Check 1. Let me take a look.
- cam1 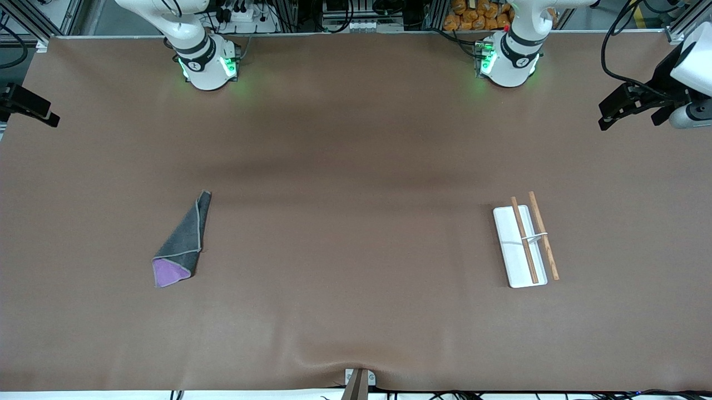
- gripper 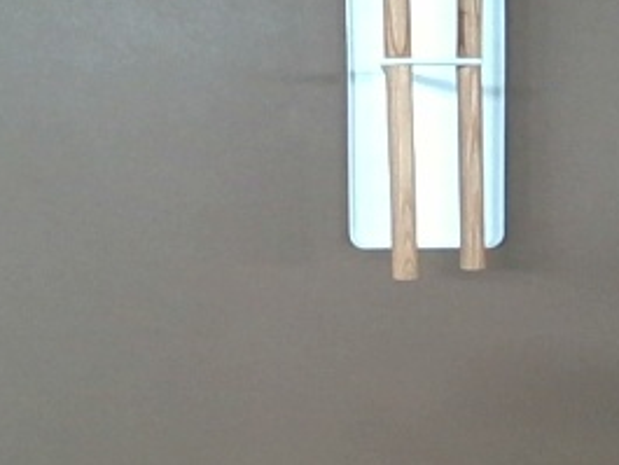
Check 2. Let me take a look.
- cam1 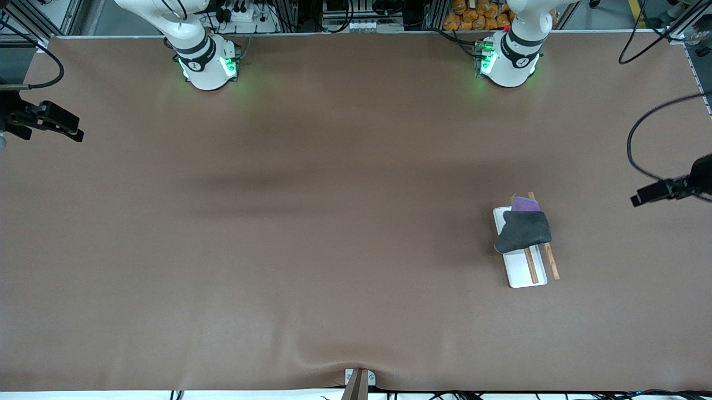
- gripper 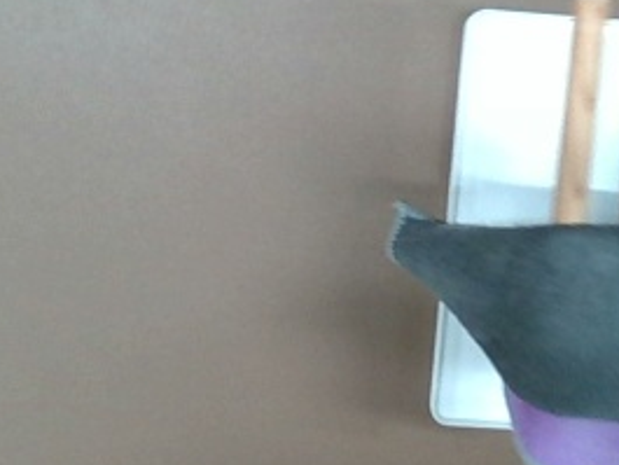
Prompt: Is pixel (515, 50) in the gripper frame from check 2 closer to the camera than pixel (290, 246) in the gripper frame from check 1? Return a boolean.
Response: True

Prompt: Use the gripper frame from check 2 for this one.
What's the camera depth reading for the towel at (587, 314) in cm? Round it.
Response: About 38 centimetres

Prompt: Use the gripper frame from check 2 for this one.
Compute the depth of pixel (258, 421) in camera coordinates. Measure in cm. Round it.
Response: About 55 centimetres

